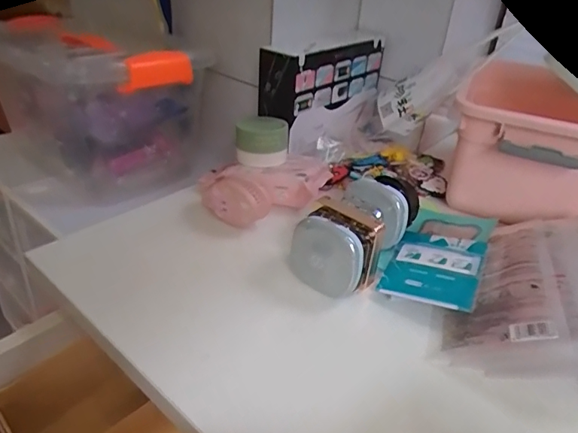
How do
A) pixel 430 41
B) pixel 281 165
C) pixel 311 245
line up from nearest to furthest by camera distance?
1. pixel 311 245
2. pixel 281 165
3. pixel 430 41

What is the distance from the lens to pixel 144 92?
0.552m

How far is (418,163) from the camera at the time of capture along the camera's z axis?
2.179 feet

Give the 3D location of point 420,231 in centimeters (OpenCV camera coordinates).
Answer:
(15.7, 1.8, 54.9)

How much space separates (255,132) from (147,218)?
0.163 metres

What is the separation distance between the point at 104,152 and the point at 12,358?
0.295 m

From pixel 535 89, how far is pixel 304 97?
13.95 inches

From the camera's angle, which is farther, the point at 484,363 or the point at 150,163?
the point at 150,163

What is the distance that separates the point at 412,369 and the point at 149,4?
547mm

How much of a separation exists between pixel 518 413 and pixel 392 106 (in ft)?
1.183

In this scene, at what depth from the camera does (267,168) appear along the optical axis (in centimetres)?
56.9

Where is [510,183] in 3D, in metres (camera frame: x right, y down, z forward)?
(0.258, -0.038, 0.533)

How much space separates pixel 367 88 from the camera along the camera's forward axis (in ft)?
2.313

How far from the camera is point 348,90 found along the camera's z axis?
671mm

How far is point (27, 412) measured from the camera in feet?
1.496

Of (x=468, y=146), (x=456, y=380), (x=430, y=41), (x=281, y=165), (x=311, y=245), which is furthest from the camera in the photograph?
(x=430, y=41)

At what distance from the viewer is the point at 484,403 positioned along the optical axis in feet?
1.157

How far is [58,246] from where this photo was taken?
1.650 feet

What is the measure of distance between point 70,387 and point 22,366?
0.229 feet

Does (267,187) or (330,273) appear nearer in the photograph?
(330,273)

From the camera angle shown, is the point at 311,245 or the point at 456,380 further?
the point at 311,245

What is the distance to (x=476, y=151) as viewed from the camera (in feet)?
1.719

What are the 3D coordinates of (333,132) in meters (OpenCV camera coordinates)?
(0.067, -0.125, 0.684)
